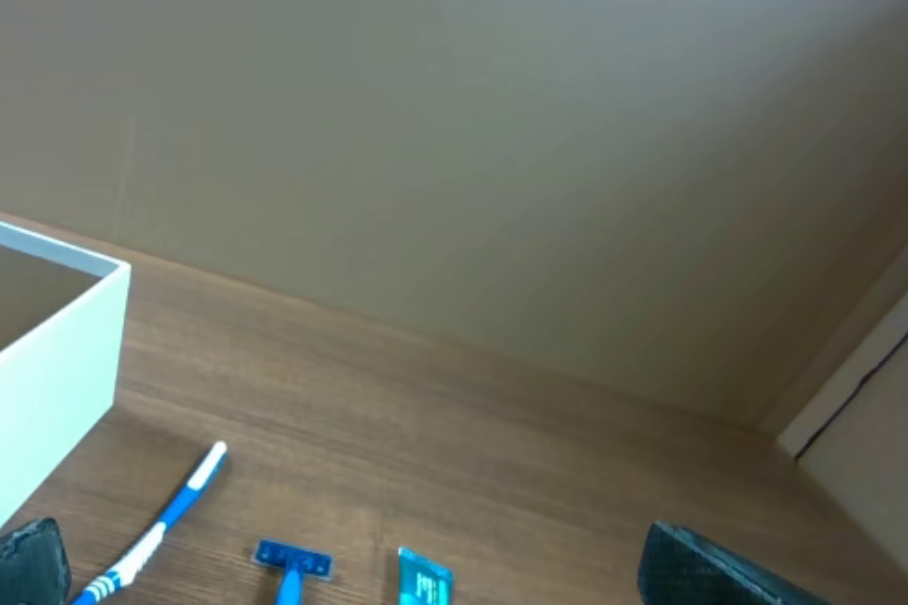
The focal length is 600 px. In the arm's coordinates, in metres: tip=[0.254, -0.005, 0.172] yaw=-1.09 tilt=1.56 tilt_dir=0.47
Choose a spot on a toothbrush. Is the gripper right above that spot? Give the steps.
Toothbrush: pixel (122, 572)
Spot straight below the gripper: below the picture
Offset right in the picture ~ -0.064 m
Offset up in the picture ~ 0.128 m
Picture right, in the arm's axes = (cos(yaw), sin(yaw)) = (cos(-1.09), sin(-1.09)) = (0.462, -0.887)
Picture up, in the arm's axes = (-sin(yaw), cos(yaw)) = (0.887, 0.462)
Move = offset right * picture right + offset up * picture up = -0.064 * (0.462, -0.887) + 0.128 * (0.887, 0.462) = (0.084, 0.116) m
Goal = tip + move = (0.254, -0.005) + (0.084, 0.116) = (0.338, 0.111) m
Length of the move = sqrt(0.084**2 + 0.116**2) = 0.143 m
Lined up (within 0.02 m)? 0.143 >= 0.02, so no
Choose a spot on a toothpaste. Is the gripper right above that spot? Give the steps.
Toothpaste: pixel (425, 580)
Spot straight below the gripper: below the picture
Offset right in the picture ~ 0.086 m
Offset up in the picture ~ 0.166 m
Picture right, in the arm's axes = (cos(yaw), sin(yaw)) = (cos(-1.09), sin(-1.09)) = (0.462, -0.887)
Picture up, in the arm's axes = (-sin(yaw), cos(yaw)) = (0.887, 0.462)
Move = offset right * picture right + offset up * picture up = 0.086 * (0.462, -0.887) + 0.166 * (0.887, 0.462) = (0.187, 0.000) m
Goal = tip + move = (0.254, -0.005) + (0.187, 0.000) = (0.441, -0.005) m
Length of the move = sqrt(0.187**2 + 0.000**2) = 0.187 m
Lined up (within 0.02 m)? 0.187 >= 0.02, so no
